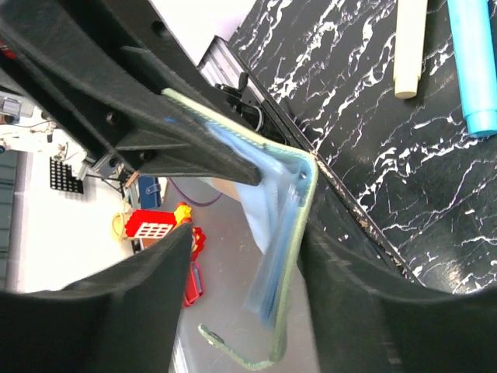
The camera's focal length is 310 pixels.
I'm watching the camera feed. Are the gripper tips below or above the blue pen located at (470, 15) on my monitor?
below
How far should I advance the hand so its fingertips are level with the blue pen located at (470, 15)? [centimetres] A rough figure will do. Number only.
27
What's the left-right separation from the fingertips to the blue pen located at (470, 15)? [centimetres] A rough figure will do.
24 to the right
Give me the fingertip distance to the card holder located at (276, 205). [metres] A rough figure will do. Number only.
0.02
